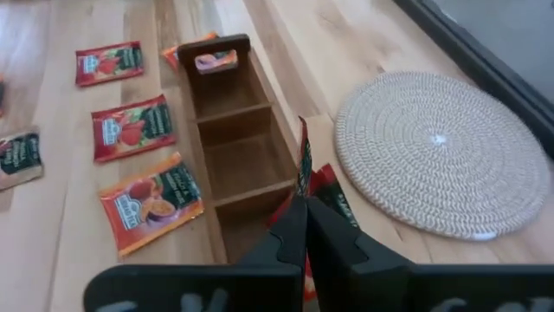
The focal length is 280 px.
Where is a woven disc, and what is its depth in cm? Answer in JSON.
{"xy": [441, 155], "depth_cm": 26.6}
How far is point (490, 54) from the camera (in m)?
0.340
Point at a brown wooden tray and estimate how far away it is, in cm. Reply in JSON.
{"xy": [241, 134], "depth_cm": 26.0}
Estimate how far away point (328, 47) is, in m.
0.369
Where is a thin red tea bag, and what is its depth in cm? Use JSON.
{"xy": [108, 63], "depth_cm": 33.8}
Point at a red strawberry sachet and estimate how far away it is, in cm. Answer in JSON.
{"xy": [133, 129], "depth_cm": 27.9}
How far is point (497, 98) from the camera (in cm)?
31.2
